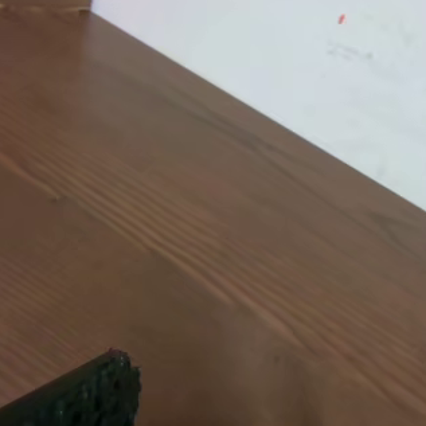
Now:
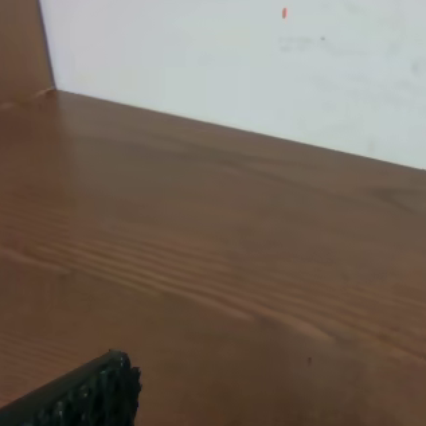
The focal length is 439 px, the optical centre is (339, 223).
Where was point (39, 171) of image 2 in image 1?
[54, 87]
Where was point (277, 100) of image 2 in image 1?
[306, 97]
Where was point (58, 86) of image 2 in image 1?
[93, 8]
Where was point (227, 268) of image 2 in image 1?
[218, 244]
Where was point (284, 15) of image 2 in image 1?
[340, 21]
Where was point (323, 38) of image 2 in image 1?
[370, 55]
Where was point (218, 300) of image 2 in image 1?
[201, 273]
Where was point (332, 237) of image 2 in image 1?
[324, 246]
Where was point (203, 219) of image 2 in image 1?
[205, 189]
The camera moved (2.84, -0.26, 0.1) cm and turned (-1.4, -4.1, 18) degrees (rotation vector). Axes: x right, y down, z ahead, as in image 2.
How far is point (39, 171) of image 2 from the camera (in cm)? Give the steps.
Same point in image 1: (54, 87)
Lens distortion: small
Corrected for the turn = (54, 87) rotated by (1.4, 4.1, -18) degrees = (67, 168)
Parallax in x = 67 − 39 = 28 px
Pixels from centre = 67 − 339 = -272 px
Depth = (focal length × move right − pixels from centre × move ahead) / parallax = (439 × 2.84 − (-272) × 0.1) / 28 = (1246.76 − (-27.2)) / 28 = 1273.96 / 28 = 45.5 cm
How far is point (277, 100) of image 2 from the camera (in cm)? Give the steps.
Same point in image 1: (306, 97)
Lens distortion: small
Corrected for the turn = (306, 97) rotated by (1.4, 4.1, -18) degrees = (298, 98)
Parallax in x = 298 − 277 = 21 px
Pixels from centre = 298 − 339 = -41 px
Depth = (focal length × move right − pixels from centre × move ahead) / parallax = (439 × 2.84 − (-41) × 0.1) / 21 = (1246.76 − (-4.1)) / 21 = 1250.86 / 21 = 59.6 cm
